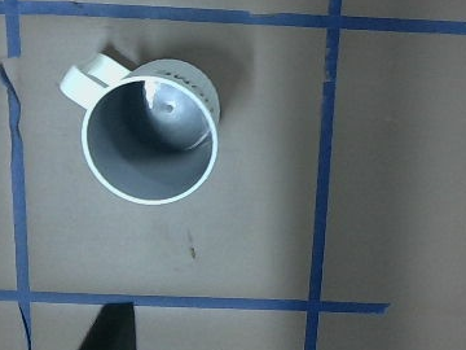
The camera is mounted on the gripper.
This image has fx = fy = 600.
Q1. Determine if the end effector, advanced 220 mm along its pointing direction, would still be short of the cup. Reply YES or NO.
A1. YES.

Q2. The handle: how far in front of the fingers, along the direction the hand points (millimetres)?
A2. About 219 mm, forward only.

Q3. What lateral correction lines the TCP up with the cup (millimetres)?
A3. 104 mm to the left, roughly.

Q4. Sideways move to line up with the handle, please. I need it in millimetres.
A4. Should be 128 mm to the left.

Q5. in gripper frame, up/down to the cup (millimetres)?
A5. Roughly 8 mm up.

